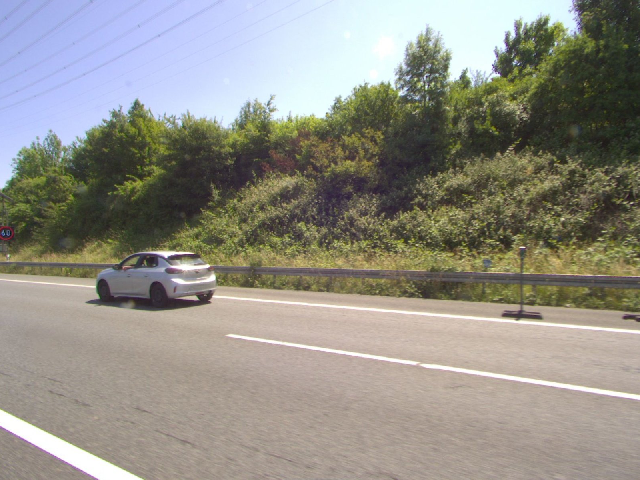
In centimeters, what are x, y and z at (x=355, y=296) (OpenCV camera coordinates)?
(115, 175, 1263)

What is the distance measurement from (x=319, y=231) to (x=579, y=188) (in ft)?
37.3

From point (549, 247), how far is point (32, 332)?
15.1 m

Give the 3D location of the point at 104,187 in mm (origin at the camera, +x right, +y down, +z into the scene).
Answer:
(-18993, -4450, 34891)

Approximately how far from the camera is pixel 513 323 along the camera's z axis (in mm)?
7861

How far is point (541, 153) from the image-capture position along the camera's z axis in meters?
18.8

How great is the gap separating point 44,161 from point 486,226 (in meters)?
54.0

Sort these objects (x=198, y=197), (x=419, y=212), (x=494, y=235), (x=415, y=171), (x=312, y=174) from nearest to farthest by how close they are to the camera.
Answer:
(x=494, y=235), (x=419, y=212), (x=415, y=171), (x=312, y=174), (x=198, y=197)

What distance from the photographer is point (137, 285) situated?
35.5ft

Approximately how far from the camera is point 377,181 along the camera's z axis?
21.1m

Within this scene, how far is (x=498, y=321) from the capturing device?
817 cm

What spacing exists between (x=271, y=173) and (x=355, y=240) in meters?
11.0

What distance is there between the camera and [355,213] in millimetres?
18694

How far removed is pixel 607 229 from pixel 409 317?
945cm

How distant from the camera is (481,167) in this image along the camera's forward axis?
1868cm

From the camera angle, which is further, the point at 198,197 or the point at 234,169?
the point at 234,169

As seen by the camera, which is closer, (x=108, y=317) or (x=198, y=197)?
(x=108, y=317)

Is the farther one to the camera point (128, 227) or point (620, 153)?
point (128, 227)

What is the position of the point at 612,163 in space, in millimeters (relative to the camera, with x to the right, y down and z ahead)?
(11995, -3016, 16035)

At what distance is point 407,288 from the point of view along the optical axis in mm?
12451

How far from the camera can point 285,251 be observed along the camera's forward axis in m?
19.1

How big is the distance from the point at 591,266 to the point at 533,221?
421cm

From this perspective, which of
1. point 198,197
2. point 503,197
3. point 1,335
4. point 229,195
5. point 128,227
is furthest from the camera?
point 128,227
